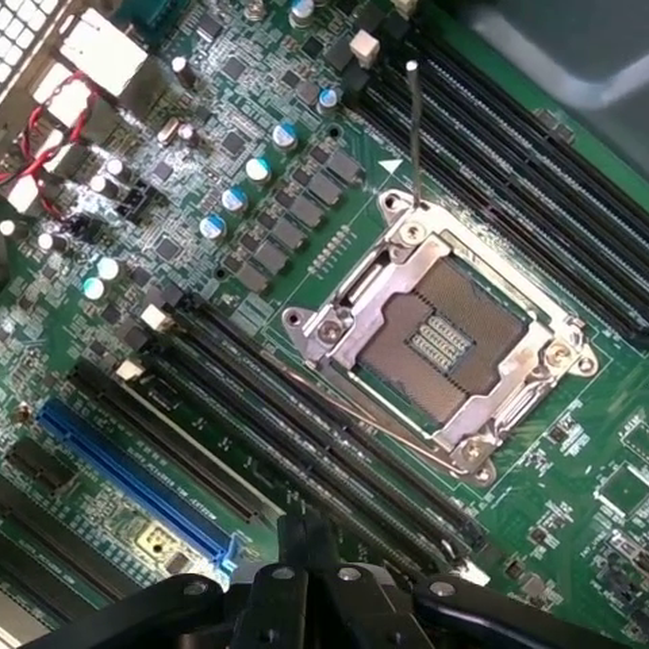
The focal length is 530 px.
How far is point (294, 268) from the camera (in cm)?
20.0
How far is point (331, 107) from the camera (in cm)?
19.2
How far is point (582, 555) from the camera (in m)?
0.20
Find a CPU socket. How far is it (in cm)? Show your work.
Position in the image: (437, 337)
Edge pixels: (353, 269), (526, 413)
Size in pixels = √((526 − 353)² + (413 − 269)²) = 225 px
Real size ≈ 8.4 cm
Distance from the camera = focal length × real size ÷ size in pixels = 530 × 8.4 ÷ 225 = 19.8 cm
